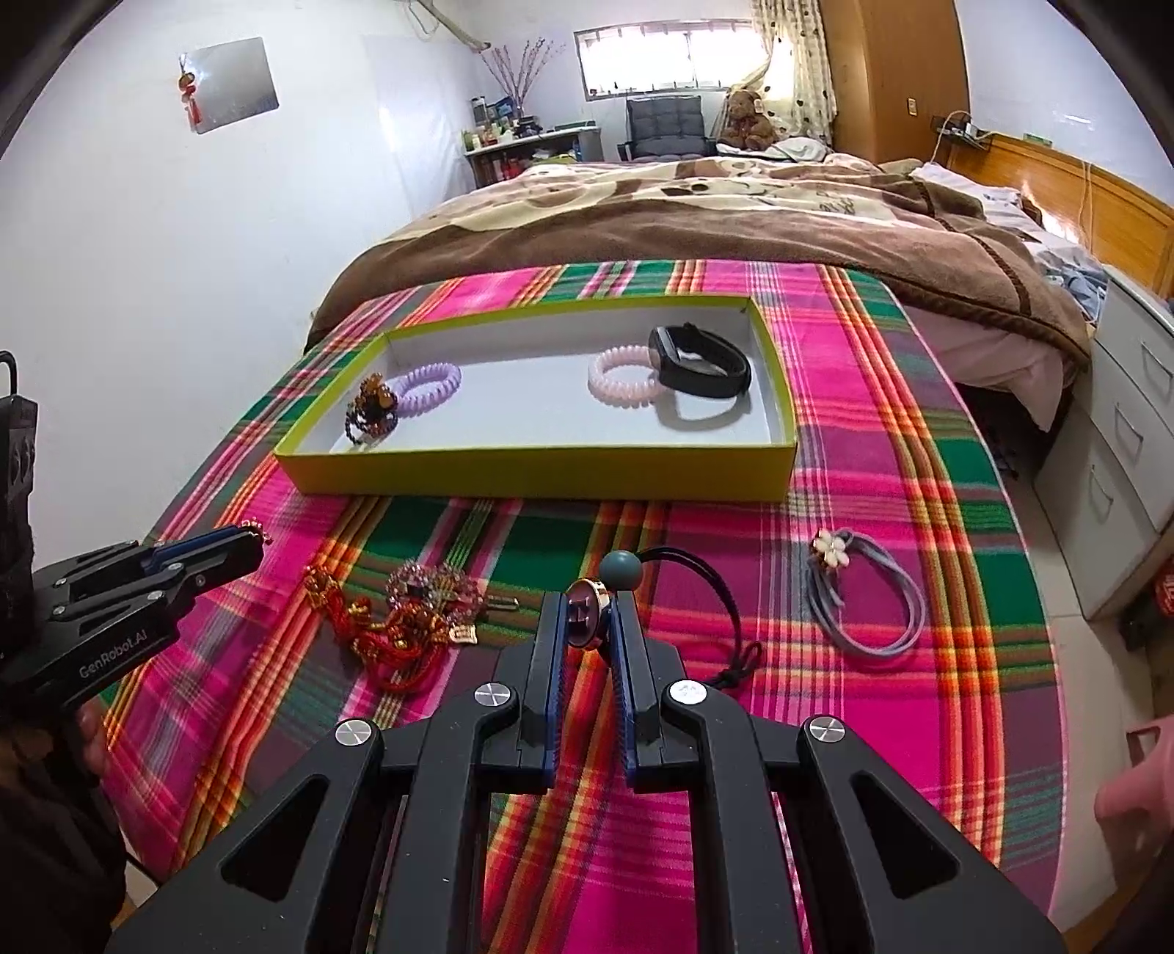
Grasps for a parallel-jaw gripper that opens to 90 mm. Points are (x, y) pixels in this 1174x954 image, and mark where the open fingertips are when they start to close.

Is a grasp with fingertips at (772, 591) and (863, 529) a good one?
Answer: Yes

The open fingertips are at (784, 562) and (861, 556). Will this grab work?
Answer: Yes

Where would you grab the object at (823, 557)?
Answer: [[783, 544], [868, 582]]

